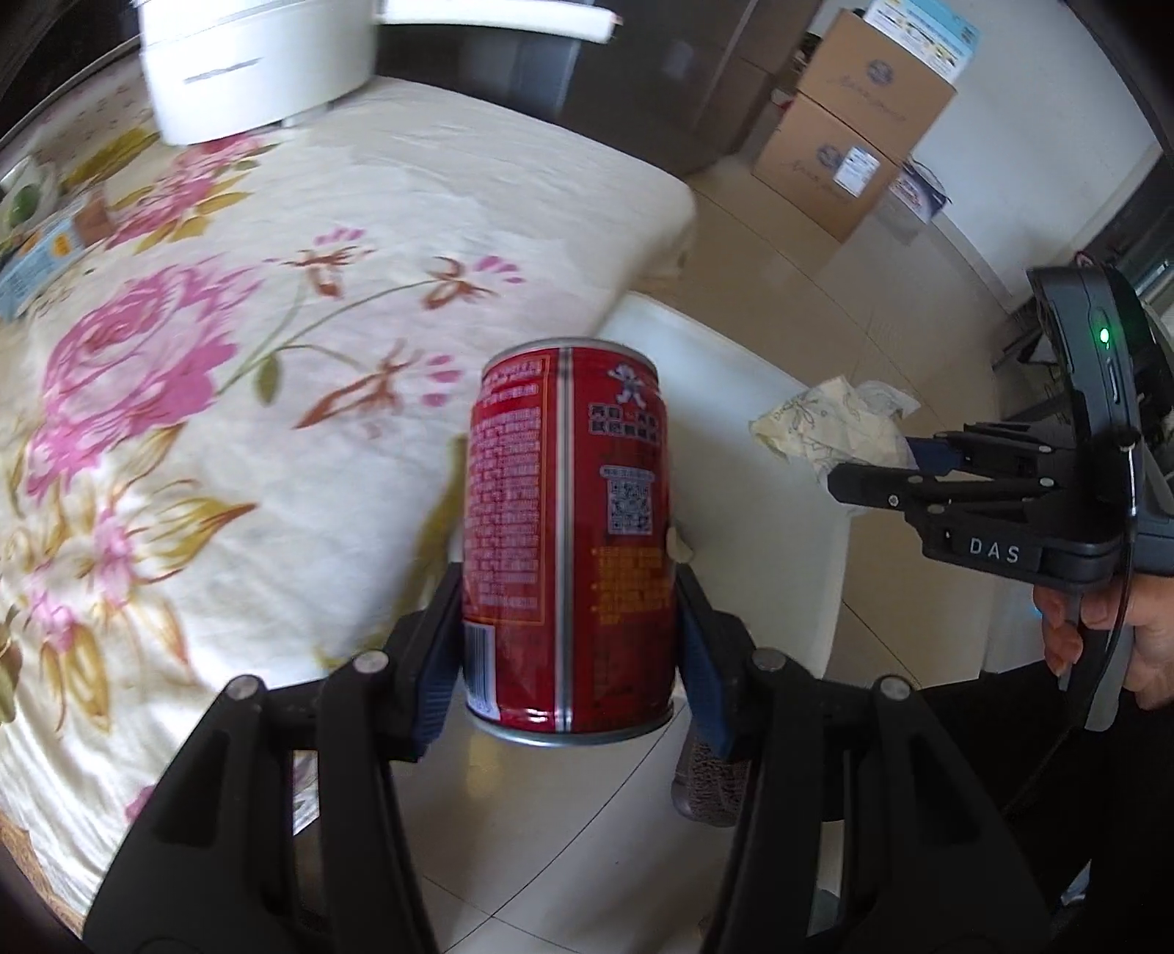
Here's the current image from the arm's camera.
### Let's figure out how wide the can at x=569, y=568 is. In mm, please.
45 millimetres, roughly.

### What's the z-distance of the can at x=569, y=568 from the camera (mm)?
The depth is 89 millimetres.

